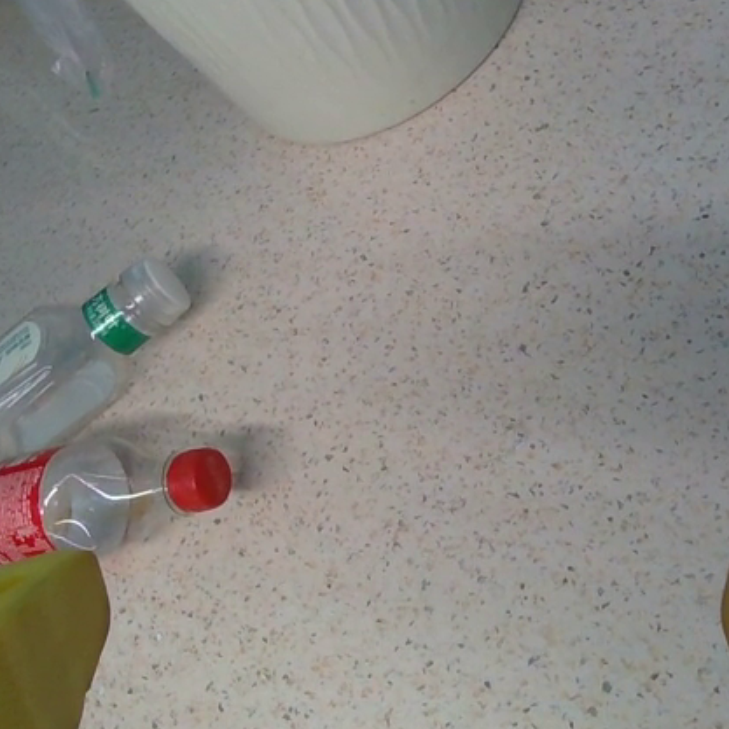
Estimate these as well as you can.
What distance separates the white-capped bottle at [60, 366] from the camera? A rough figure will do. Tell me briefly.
Somewhere near 38 centimeters.
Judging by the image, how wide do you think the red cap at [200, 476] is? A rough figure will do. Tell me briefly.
Around 3 centimeters across.
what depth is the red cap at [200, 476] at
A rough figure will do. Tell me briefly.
Approximately 32 centimeters.
